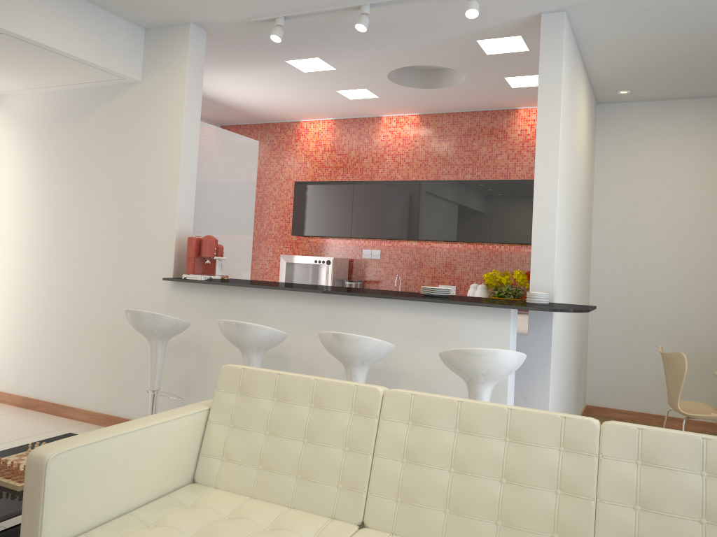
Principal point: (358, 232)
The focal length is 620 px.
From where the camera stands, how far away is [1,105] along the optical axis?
226 inches

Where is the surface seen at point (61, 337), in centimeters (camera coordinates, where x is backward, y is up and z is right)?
(-518, -88, -248)

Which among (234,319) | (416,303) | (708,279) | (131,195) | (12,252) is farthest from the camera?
(708,279)

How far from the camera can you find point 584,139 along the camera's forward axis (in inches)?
215

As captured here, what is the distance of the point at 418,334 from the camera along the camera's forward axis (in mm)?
3828

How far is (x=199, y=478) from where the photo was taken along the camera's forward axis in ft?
8.46

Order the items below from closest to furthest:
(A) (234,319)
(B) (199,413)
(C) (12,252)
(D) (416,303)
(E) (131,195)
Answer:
(B) (199,413), (D) (416,303), (A) (234,319), (E) (131,195), (C) (12,252)

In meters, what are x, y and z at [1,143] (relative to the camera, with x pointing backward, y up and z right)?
(-5.69, 0.81, -3.27)

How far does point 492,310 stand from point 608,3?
7.17ft

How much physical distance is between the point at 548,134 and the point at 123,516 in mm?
3346

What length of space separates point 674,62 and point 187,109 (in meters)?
3.97

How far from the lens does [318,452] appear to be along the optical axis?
7.91 feet

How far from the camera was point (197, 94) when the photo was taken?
4.89 metres

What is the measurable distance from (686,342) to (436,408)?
464 cm

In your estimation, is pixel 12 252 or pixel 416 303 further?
pixel 12 252

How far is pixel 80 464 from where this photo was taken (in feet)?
6.84

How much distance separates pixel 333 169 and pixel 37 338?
3830 mm

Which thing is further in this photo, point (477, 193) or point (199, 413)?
point (477, 193)

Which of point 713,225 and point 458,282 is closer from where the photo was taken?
point 713,225

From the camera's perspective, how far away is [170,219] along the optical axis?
4.75m

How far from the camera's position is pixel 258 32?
4.95 metres

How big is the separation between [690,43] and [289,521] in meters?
4.42

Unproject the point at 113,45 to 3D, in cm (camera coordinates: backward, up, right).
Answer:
(-472, 143, -187)
